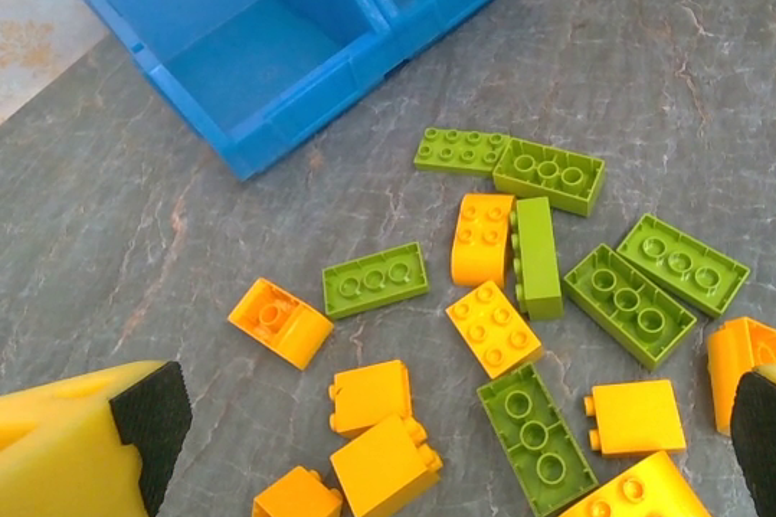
**If the photo is cropped starting at the lower edge, would the orange brick at (481, 235) be removed before the green brick at (549, 462)?**
No.

**Nudging the green brick at (549, 462) sideways with fingers on its left side in the camera's view: away from the gripper or toward the gripper?**
Away from the gripper.

**Which side of the image has the green brick at (549, 462) in it, left or right?**
Right.

